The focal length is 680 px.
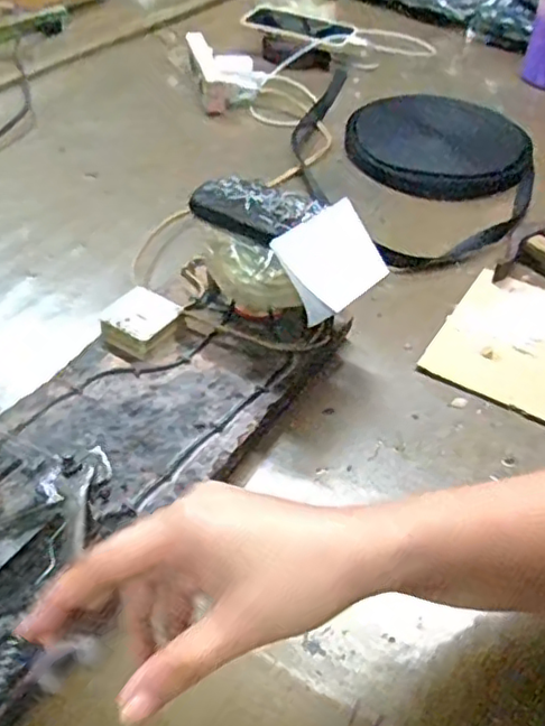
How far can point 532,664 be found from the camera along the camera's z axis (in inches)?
14.04

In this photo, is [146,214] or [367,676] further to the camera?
[146,214]

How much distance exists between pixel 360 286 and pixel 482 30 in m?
0.75

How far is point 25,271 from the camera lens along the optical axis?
631 mm

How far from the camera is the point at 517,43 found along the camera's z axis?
3.314 feet

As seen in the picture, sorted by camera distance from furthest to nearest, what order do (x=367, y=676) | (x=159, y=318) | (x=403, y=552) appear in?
(x=159, y=318) → (x=367, y=676) → (x=403, y=552)

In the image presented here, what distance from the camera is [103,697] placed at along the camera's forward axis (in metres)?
0.35

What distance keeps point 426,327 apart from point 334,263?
151mm

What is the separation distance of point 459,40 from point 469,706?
39.24 inches

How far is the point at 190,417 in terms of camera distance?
0.47 meters

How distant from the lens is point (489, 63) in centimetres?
105.6

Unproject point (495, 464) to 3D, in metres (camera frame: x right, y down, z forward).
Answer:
(0.161, 0.074, 0.476)

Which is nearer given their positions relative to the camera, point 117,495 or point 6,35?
point 117,495

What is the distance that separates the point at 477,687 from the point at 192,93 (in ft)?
2.37

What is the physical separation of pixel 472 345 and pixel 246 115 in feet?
1.45

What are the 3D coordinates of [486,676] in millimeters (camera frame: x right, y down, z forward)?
(120, 177, 360)

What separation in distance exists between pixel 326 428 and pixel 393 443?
5.0cm

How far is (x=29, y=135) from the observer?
0.80 meters

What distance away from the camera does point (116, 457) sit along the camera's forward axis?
0.44 m

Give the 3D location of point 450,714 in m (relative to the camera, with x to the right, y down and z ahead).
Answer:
(0.098, 0.194, 0.351)

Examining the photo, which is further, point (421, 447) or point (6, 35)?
point (6, 35)

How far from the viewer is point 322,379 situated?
0.53 meters

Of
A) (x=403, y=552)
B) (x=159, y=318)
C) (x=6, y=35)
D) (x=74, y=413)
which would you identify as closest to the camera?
(x=403, y=552)
